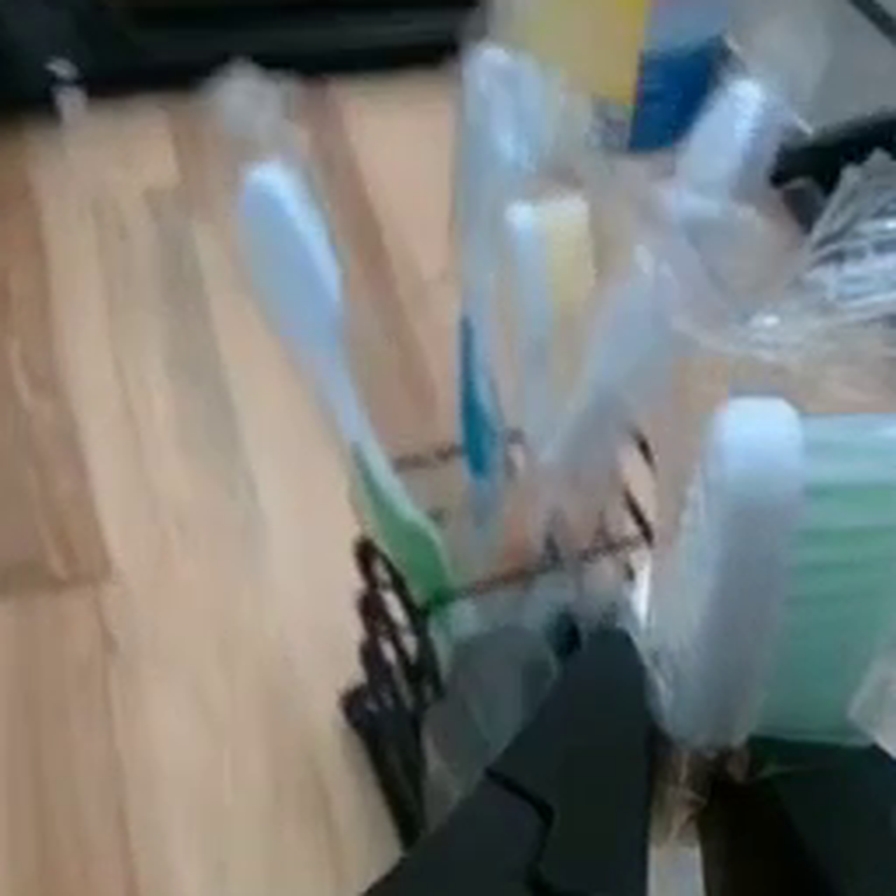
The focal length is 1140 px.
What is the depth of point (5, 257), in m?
0.456
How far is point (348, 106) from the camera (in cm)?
55.6
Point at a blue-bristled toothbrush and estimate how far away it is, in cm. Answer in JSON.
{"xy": [796, 565], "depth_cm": 7.6}
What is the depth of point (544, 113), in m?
0.215
